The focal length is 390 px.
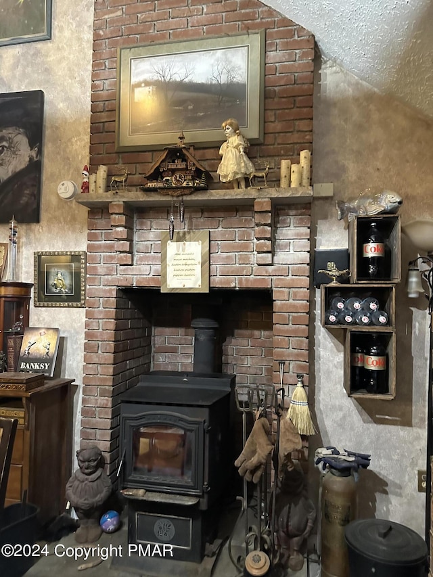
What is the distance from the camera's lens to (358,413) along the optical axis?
232cm

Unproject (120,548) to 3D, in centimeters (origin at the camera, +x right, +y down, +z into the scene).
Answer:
(-53, 144, 219)

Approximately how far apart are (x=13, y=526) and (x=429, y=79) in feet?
10.5

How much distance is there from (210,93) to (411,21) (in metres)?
1.14

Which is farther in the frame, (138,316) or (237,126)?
(138,316)

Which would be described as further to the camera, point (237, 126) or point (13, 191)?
point (13, 191)

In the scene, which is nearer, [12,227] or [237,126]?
[237,126]

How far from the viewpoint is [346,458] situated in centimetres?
208

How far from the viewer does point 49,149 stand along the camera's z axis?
2752 mm

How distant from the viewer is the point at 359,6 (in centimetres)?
194

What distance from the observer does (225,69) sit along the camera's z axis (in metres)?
2.43

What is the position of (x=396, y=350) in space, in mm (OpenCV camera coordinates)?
(1047, 361, 2285)

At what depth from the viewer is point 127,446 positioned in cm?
218

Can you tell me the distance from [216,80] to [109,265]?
134 centimetres

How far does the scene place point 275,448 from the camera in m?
2.08

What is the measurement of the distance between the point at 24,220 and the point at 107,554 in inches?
84.9

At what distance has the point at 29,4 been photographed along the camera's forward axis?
281cm

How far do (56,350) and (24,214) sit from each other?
3.25 feet

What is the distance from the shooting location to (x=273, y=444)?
6.93 feet

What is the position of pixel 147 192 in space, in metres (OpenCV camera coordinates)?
(-0.42, -0.58, 2.36)

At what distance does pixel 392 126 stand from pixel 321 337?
1.32 metres
